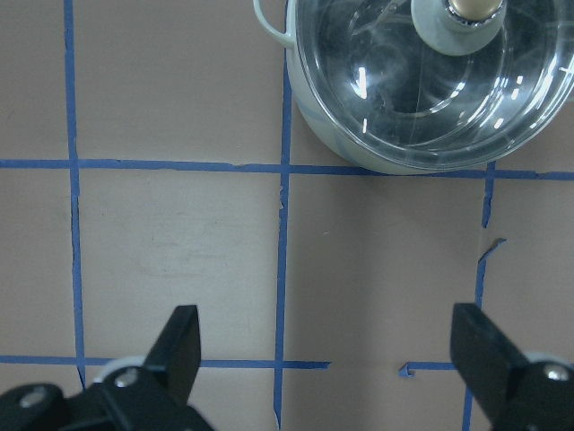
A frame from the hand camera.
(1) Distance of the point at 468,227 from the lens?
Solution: The point at 468,227 sits about 49.4 centimeters away.
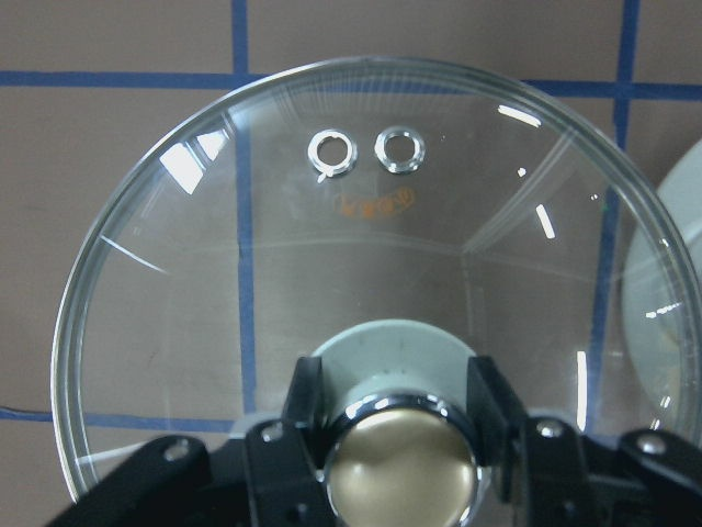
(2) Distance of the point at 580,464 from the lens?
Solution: The point at 580,464 sits about 9.4 centimeters away.
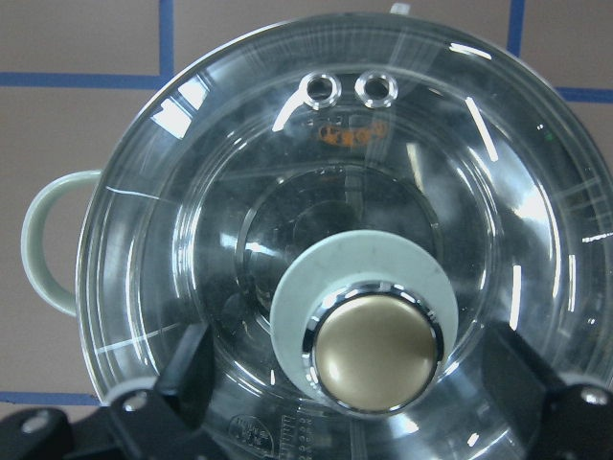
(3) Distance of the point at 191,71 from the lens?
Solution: The point at 191,71 sits about 17.1 centimeters away.
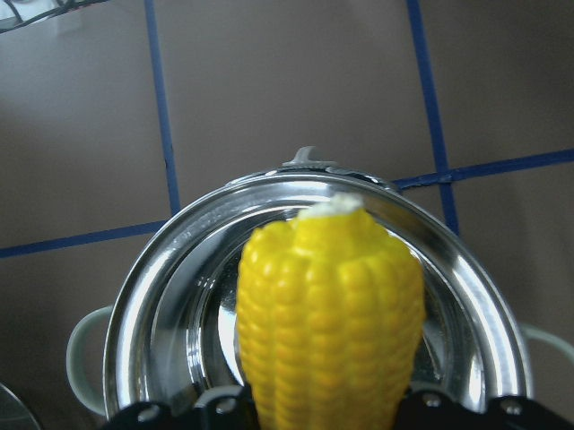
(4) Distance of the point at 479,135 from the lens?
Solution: The point at 479,135 sits about 33.8 centimeters away.
